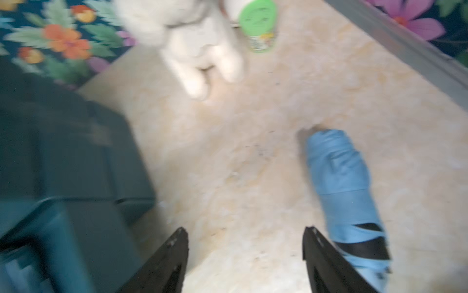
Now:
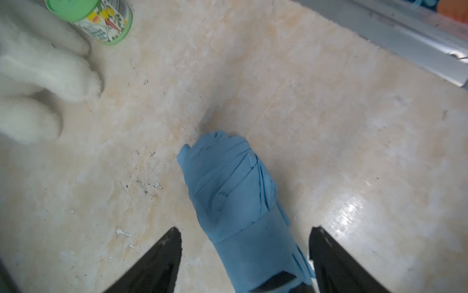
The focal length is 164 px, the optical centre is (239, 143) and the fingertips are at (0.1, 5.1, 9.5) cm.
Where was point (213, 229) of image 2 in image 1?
[335, 184]
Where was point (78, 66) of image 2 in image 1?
[242, 62]
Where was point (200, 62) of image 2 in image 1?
[321, 83]
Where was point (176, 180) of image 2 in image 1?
[285, 153]
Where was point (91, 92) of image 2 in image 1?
[239, 80]
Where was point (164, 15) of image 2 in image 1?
[301, 45]
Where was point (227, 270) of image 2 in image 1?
[331, 212]
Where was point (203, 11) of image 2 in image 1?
[331, 50]
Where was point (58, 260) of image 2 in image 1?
[185, 177]
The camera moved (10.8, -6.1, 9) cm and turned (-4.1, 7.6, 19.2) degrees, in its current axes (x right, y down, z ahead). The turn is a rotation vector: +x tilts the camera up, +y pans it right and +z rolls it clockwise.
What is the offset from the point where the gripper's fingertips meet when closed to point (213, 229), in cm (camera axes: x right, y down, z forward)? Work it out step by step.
Match in image 1: (335, 184)
Lens distortion: small
With the camera's turn undone = (335, 184) rotated by (4.1, -7.6, -19.2) degrees = (313, 142)
Parallax in x = 313 - 213 = 100 px
Pixels from centre = 313 - 239 = 74 px
Depth = (focal length * move right - pixels from centre * move ahead) / parallax = (164 * 10.8 - 74 * 9) / 100 = (1771.2 - 666) / 100 = 1105.2 / 100 = 11.1 cm
Right of the camera ~ -1.8 cm
Down from the camera ~ 5.4 cm
Offset = (right, down, depth) - fingertips = (-1.8, 5.4, 11.1) - (0.1, 5.1, 9.5) = (-1.9, 0.3, 1.6) cm
Is that point where the fingertips would close? maybe
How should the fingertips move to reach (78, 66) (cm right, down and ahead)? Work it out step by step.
Match in image 1: (242, 62)
Lens distortion: small
With the camera's turn undone = (242, 62) rotated by (4.1, -7.6, -19.2) degrees = (190, 53)
Parallax in x = 190 - 78 = 112 px
Pixels from centre = 190 - 239 = -49 px
Depth = (focal length * move right - pixels from centre * move ahead) / parallax = (164 * 10.8 - (-49) * 9) / 112 = (1771.2 - (-441)) / 112 = 2212.2 / 112 = 19.8 cm
Right of the camera ~ -19.6 cm
Down from the camera ~ -8.6 cm
Offset = (right, down, depth) - fingertips = (-19.6, -8.6, 19.8) - (0.1, 5.1, 9.5) = (-19.7, -13.7, 10.3) cm
Is that point where the fingertips would close? no
